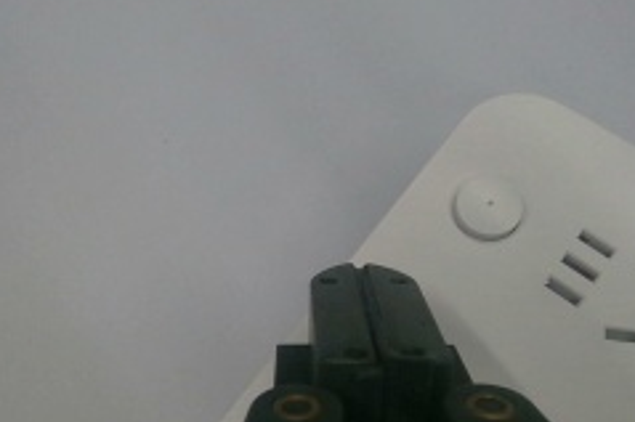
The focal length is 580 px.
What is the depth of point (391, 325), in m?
0.079
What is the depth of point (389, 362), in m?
0.071
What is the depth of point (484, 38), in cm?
17.3
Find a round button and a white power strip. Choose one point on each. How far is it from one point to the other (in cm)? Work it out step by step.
Round button: pixel (487, 200), depth ≈ 12.3 cm
White power strip: pixel (572, 253), depth ≈ 11.9 cm
Difference in the image plane ≈ 2.0 cm
Depth difference = 12.3 - 11.9 = 0.4 cm
Straight-line distance = √(difference in the image plane² + depth difference²) = √(2.0² + 0.4²) = 2.0 cm
